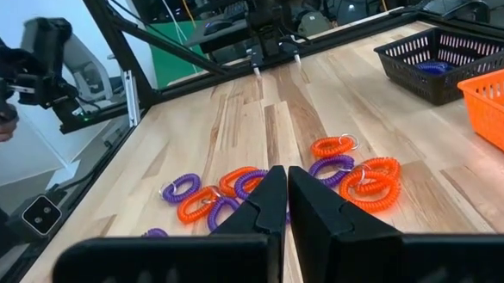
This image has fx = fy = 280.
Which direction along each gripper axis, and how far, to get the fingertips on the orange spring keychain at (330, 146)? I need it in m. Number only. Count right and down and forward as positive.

0.078, 0.093, 0.235

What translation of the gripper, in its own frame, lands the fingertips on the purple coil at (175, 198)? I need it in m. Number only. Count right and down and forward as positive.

-0.124, 0.158, 0.215

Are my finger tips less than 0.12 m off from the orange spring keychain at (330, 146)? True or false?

false

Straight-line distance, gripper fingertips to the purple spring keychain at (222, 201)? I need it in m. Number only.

0.238

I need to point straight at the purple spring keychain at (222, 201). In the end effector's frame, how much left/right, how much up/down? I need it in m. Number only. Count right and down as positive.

-0.057, 0.141

